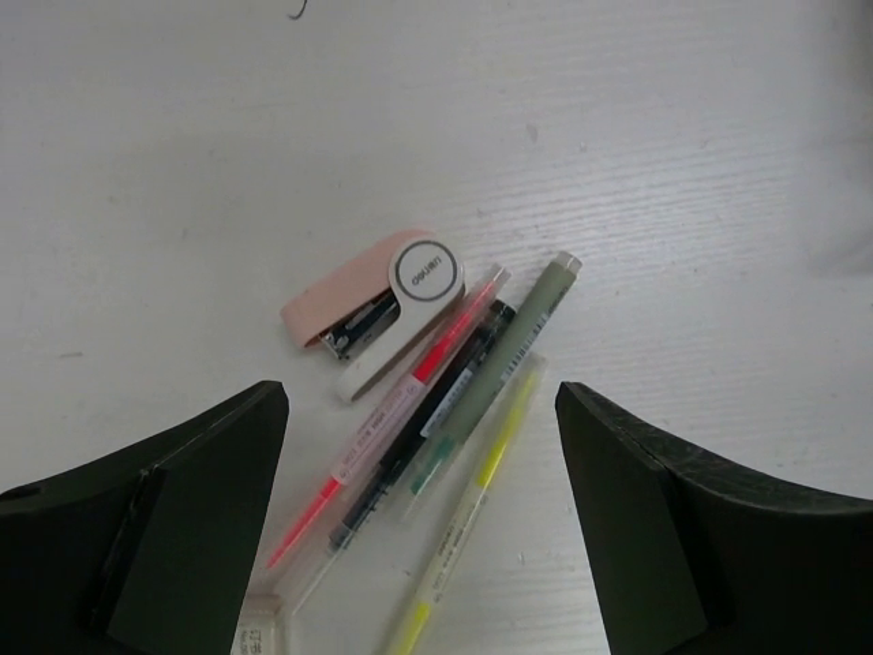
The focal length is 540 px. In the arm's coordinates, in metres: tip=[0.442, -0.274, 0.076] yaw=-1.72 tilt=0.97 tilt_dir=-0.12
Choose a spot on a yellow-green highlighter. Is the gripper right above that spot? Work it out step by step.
Yellow-green highlighter: pixel (471, 512)
Going straight down, the gripper lands at: (430, 389)
Error right in the image ≈ 0.015 m
Error up in the image ≈ -0.046 m
Image right, in the arm's axes = (cos(yaw), sin(yaw)) = (cos(-1.72), sin(-1.72)) = (-0.149, -0.989)
Image up, in the arm's axes = (-sin(yaw), cos(yaw)) = (0.989, -0.149)
Move = error right × image right + error up × image up = 0.015 × (-0.149, -0.989) + (-0.046) × (0.989, -0.149) = (-0.048, -0.008) m
Goal = tip + move = (0.442, -0.274) + (-0.048, -0.008) = (0.394, -0.282) m
Distance to move = √((-0.048)² + (-0.008)²) = 0.049 m
Lined up (within 0.02 m)? 0.049 ≥ 0.02, so no
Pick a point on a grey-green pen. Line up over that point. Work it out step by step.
Grey-green pen: pixel (519, 341)
Going straight down, the gripper lands at: (430, 389)
Error right in the image ≈ 0.033 m
Error up in the image ≈ 0.017 m
Image right, in the arm's axes = (cos(yaw), sin(yaw)) = (cos(-1.72), sin(-1.72)) = (-0.149, -0.989)
Image up, in the arm's axes = (-sin(yaw), cos(yaw)) = (0.989, -0.149)
Move = error right × image right + error up × image up = 0.033 × (-0.149, -0.989) + 0.017 × (0.989, -0.149) = (0.012, -0.035) m
Goal = tip + move = (0.442, -0.274) + (0.012, -0.035) = (0.454, -0.309) m
Distance to move = √(0.012² + (-0.035)²) = 0.037 m
Lined up before the move (within 0.02 m)? 0.037 ≥ 0.02, so no
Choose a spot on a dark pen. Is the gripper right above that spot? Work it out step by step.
Dark pen: pixel (434, 396)
Going straight down, the gripper lands at: (430, 389)
Error right in the image ≈ 0.001 m
Error up in the image ≈ -0.003 m
Image right, in the arm's axes = (cos(yaw), sin(yaw)) = (cos(-1.72), sin(-1.72)) = (-0.149, -0.989)
Image up, in the arm's axes = (-sin(yaw), cos(yaw)) = (0.989, -0.149)
Move = error right × image right + error up × image up = 0.001 × (-0.149, -0.989) + (-0.003) × (0.989, -0.149) = (-0.003, -0.001) m
Goal = tip + move = (0.442, -0.274) + (-0.003, -0.001) = (0.439, -0.275) m
Distance to move = √((-0.003)² + (-0.001)²) = 0.003 m
Lined up (within 0.02 m)? 0.003 < 0.02, so yes
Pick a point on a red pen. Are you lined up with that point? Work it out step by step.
Red pen: pixel (396, 416)
Going straight down, the gripper lands at: (430, 389)
Error right in the image ≈ -0.013 m
Error up in the image ≈ -0.010 m
Image right, in the arm's axes = (cos(yaw), sin(yaw)) = (cos(-1.72), sin(-1.72)) = (-0.149, -0.989)
Image up, in the arm's axes = (-sin(yaw), cos(yaw)) = (0.989, -0.149)
Move = error right × image right + error up × image up = -0.013 × (-0.149, -0.989) + (-0.010) × (0.989, -0.149) = (-0.008, 0.014) m
Goal = tip + move = (0.442, -0.274) + (-0.008, 0.014) = (0.434, -0.260) m
Distance to move = √((-0.008)² + 0.014²) = 0.016 m
Lined up (within 0.02 m)? 0.016 < 0.02, so yes
